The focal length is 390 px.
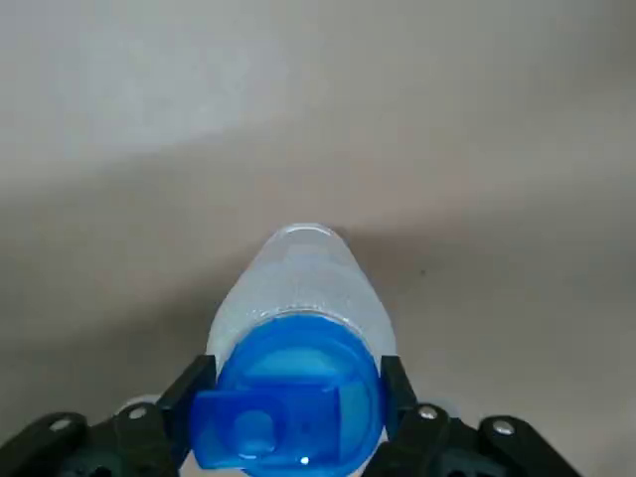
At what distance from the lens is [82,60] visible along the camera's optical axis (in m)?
0.349

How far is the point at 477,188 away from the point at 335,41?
193mm

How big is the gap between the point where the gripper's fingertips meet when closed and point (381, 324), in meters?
0.042

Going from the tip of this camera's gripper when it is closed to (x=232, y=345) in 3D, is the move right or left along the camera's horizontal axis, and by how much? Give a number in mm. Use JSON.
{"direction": "left", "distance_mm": 25}

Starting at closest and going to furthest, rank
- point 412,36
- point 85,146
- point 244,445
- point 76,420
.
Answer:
point 76,420, point 244,445, point 412,36, point 85,146

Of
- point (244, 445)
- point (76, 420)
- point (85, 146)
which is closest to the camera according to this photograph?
point (76, 420)

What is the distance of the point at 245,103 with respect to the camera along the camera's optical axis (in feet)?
1.177

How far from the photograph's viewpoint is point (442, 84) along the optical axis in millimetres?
354

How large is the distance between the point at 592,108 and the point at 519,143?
0.239ft

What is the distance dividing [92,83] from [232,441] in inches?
14.26

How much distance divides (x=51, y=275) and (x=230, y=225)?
0.198 metres

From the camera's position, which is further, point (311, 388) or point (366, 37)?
point (366, 37)

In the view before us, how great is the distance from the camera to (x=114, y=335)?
416mm

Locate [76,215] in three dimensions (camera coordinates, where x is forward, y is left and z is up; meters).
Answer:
(0.384, 0.244, 0.029)

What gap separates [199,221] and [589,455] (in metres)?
0.520

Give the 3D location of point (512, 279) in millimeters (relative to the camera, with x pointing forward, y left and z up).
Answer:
(400, -201, -37)

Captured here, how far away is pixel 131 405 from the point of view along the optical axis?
10.6 centimetres

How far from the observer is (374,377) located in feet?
0.439

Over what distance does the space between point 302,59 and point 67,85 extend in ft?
0.722

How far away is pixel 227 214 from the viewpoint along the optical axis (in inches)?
15.12

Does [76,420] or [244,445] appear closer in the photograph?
[76,420]

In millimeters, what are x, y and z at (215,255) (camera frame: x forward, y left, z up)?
(394, 107, -12)

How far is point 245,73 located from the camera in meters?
0.352

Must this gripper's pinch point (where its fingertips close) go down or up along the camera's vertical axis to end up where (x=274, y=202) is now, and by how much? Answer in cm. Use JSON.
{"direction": "up", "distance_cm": 9.2}

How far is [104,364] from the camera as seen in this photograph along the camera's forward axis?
0.424 meters

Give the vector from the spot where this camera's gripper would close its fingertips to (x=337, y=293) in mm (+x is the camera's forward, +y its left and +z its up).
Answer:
(9, -16, 29)
